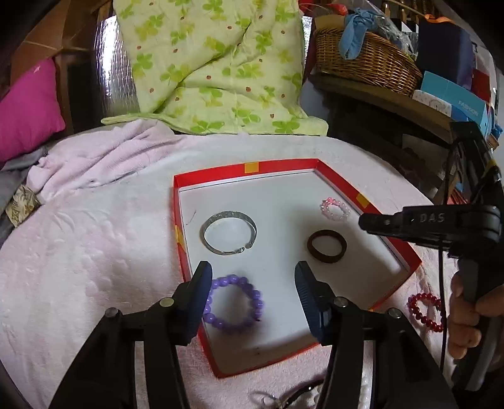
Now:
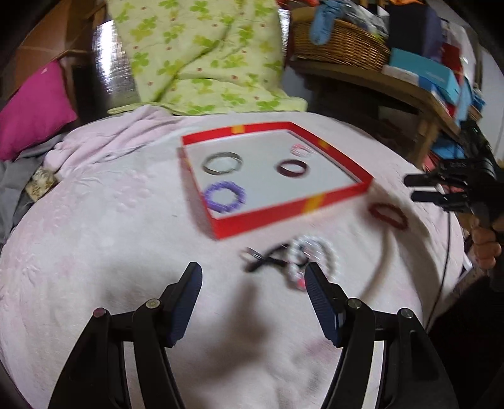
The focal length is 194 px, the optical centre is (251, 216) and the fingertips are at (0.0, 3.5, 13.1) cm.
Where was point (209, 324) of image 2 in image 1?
out of view
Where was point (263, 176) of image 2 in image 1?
[286, 259]
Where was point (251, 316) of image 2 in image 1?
out of view
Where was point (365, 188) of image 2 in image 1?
[410, 275]
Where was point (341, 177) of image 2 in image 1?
[384, 258]
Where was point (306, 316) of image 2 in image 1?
out of view
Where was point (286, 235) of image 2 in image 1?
[314, 369]
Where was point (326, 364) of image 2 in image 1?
out of view
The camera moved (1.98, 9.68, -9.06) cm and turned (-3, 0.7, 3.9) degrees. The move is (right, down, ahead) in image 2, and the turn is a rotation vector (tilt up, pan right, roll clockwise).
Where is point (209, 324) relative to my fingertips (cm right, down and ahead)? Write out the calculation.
In image 1: out of view, so can't triangulate
Depth by eye ≈ 14.5 cm
Right of the camera ≈ -3.6 cm
Down from the camera ≈ 9.3 cm
From the fingertips = (right, down, depth) - fingertips = (-3.6, 9.3, 14.5) - (0.0, 3.5, 13.1) = (-3.6, 5.8, 1.4) cm
Between the fingers? no
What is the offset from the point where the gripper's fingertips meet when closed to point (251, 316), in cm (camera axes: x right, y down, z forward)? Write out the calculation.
In image 1: out of view, so can't triangulate
Depth by eye ≈ 15.3 cm
Right of the camera ≈ 0.0 cm
Down from the camera ≈ 8.8 cm
From the fingertips = (right, down, depth) - fingertips = (0.0, 8.8, 15.3) - (0.0, 3.5, 13.1) = (0.0, 5.3, 2.2) cm
Between the fingers? no
